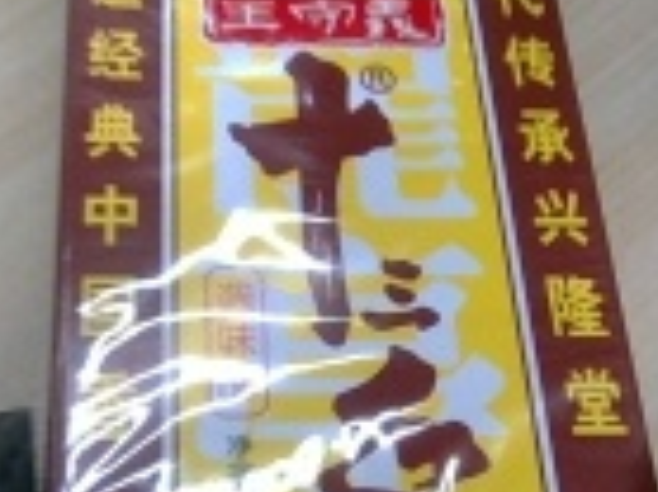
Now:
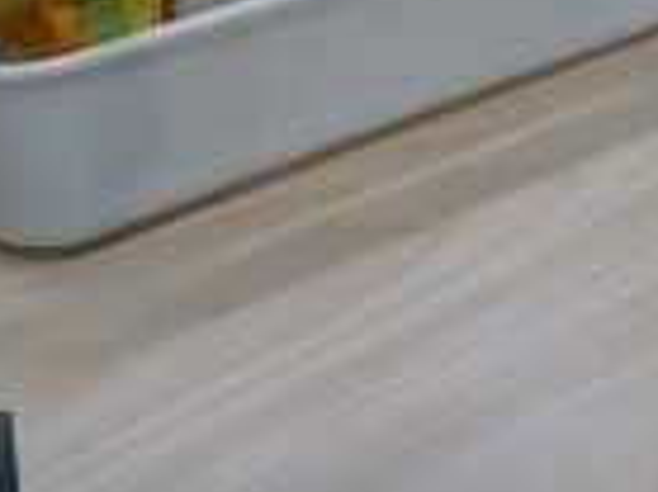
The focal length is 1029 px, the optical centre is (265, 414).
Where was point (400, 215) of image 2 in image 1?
out of view
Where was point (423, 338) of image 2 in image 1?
out of view
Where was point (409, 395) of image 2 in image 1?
out of view
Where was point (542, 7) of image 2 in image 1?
out of view
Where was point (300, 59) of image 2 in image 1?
out of view
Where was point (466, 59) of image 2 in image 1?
out of view
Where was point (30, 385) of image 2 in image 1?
out of view
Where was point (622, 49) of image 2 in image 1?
out of view
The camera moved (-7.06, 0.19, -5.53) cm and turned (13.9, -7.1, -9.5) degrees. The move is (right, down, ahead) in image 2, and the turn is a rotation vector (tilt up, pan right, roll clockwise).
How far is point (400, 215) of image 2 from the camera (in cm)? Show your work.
Same point in image 1: out of view, so can't triangulate
Estimated depth ≈ 22.8 cm
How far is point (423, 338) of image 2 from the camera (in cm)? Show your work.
Same point in image 1: out of view, so can't triangulate
Estimated depth ≈ 20.6 cm
